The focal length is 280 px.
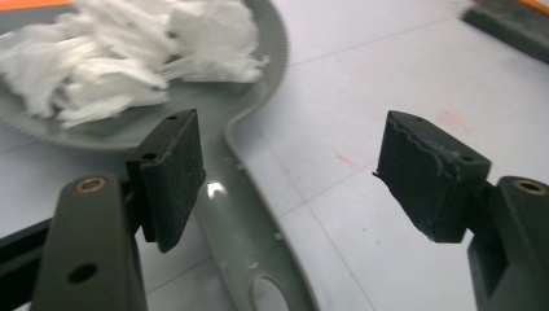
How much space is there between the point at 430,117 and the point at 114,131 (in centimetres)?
22.0

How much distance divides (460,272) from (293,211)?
0.345 feet

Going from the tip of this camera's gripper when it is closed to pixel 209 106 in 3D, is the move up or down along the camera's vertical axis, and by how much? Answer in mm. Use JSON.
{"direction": "up", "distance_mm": 26}

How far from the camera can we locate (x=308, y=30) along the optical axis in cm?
23.4

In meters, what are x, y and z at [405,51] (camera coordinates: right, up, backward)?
(0.118, 0.094, -0.252)

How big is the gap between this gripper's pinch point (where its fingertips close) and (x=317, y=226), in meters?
0.07

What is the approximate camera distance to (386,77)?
22.9cm

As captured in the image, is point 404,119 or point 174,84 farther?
point 174,84

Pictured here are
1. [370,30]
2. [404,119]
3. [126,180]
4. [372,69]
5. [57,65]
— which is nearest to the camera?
[126,180]

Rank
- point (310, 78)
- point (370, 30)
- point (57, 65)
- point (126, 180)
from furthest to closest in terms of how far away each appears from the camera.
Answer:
point (370, 30) → point (310, 78) → point (57, 65) → point (126, 180)

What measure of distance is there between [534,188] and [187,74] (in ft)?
0.55

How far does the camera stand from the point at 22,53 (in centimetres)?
13.5

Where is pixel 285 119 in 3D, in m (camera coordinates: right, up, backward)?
(0.007, 0.024, -0.185)

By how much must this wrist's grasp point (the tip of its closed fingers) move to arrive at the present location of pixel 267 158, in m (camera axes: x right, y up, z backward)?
(-0.009, -0.006, -0.061)

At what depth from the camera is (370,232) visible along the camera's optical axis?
16.1 cm

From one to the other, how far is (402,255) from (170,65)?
174mm

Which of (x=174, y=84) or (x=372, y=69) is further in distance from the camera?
(x=372, y=69)

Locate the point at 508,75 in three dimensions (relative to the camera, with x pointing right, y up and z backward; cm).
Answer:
(22.9, 7.9, -27.4)

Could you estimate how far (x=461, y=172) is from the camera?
74 millimetres

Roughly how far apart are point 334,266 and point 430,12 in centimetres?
28.9

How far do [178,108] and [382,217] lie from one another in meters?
0.14

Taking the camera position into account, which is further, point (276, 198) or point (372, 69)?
point (372, 69)

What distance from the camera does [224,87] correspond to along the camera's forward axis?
0.604ft

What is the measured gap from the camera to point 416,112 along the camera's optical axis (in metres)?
0.22

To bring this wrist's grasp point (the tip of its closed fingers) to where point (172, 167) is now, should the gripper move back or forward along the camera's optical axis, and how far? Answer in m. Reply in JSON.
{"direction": "back", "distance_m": 0.029}

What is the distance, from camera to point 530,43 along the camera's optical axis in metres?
0.29

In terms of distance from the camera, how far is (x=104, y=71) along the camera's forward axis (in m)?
0.14
